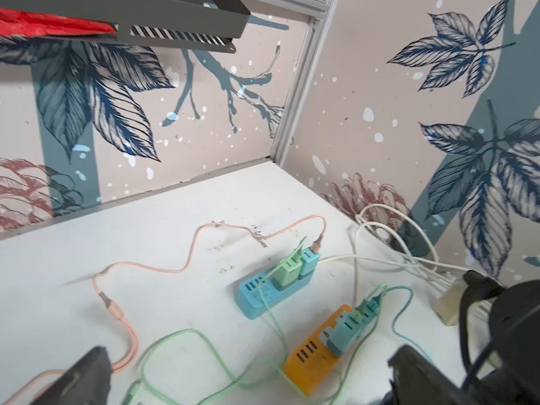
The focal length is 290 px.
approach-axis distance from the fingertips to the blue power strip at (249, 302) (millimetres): 279
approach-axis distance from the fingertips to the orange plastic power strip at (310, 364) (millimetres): 201
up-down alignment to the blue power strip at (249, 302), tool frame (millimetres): down by 267
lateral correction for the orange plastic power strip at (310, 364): right
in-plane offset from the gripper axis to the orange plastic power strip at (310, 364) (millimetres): right by 85 and down by 296
